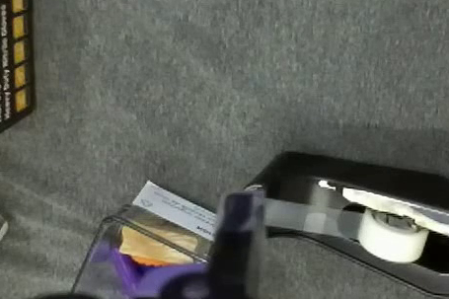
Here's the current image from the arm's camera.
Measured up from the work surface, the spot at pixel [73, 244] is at 0 mm.
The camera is 460 mm above the work surface.
